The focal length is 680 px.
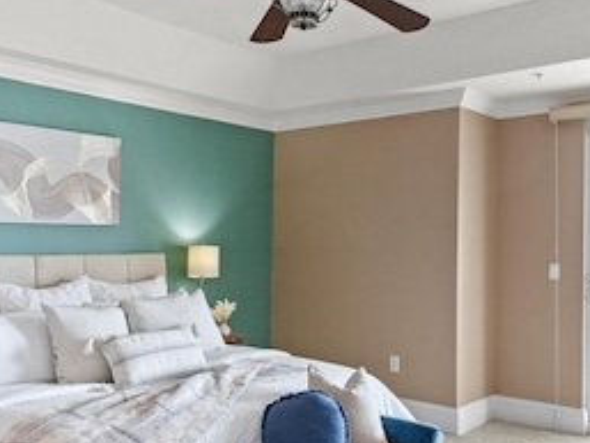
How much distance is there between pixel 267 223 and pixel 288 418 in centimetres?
333

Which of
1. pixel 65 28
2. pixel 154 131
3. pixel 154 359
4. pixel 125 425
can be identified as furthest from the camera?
pixel 154 131

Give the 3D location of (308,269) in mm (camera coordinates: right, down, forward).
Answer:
(120, 418, 5803)

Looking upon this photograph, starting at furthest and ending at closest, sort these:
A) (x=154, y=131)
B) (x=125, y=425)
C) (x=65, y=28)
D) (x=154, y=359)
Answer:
(x=154, y=131) > (x=65, y=28) > (x=154, y=359) > (x=125, y=425)

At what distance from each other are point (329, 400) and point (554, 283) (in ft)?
9.24

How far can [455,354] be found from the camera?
16.1ft

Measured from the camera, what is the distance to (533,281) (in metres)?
5.16

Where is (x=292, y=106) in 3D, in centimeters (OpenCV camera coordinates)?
(-2, -93, 564)

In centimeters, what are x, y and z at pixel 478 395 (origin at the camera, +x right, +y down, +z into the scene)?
(140, 133, 514)

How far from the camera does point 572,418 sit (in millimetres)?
4909

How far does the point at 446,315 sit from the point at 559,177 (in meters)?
1.33

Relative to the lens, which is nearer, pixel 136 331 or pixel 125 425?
pixel 125 425

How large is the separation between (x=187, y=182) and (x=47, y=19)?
5.58 ft

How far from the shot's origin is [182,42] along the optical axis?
15.5 ft

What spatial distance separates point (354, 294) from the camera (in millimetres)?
5498

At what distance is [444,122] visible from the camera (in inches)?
198

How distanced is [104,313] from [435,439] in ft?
6.21

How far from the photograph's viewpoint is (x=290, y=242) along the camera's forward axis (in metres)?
5.95

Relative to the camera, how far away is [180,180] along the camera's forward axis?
5.33 m

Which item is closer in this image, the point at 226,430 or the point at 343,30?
the point at 226,430

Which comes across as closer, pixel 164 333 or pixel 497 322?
pixel 164 333

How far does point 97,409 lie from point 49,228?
1956 mm

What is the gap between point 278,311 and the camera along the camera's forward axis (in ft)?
19.7
